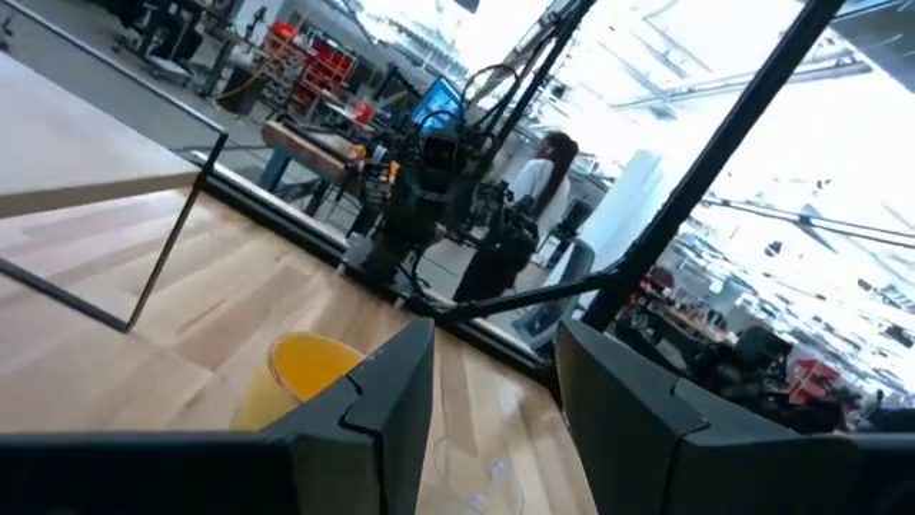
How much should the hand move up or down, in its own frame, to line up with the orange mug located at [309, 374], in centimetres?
down: 11.9
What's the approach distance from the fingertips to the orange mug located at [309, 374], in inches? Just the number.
6.5
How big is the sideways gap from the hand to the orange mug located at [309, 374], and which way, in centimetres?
left: 11.1
